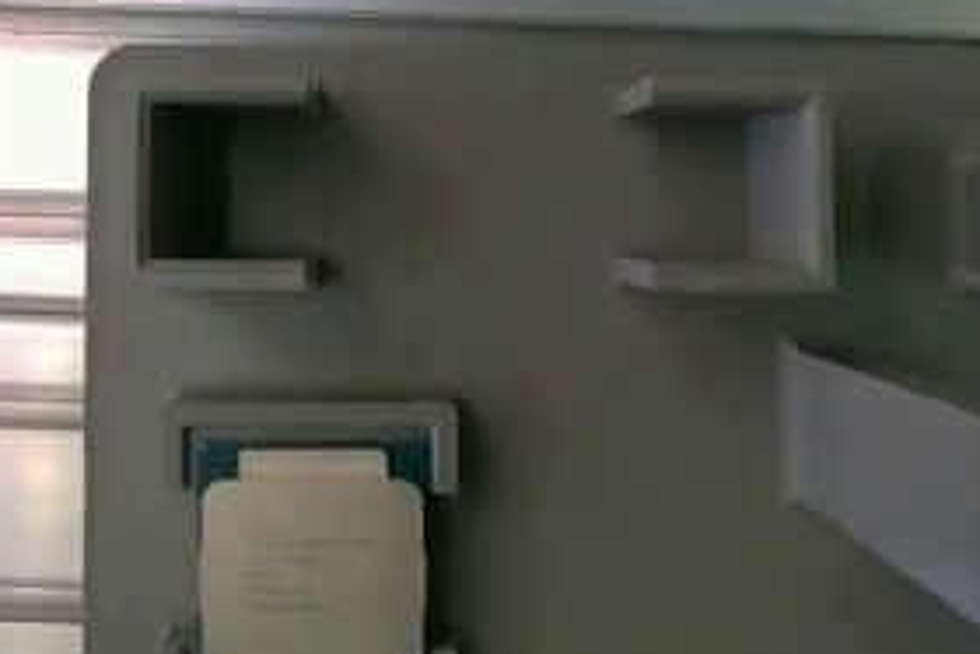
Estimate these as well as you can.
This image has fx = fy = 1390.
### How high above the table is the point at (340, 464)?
0.021 m

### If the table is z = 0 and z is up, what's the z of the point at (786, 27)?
0.000 m

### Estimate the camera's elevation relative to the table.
0.290 m

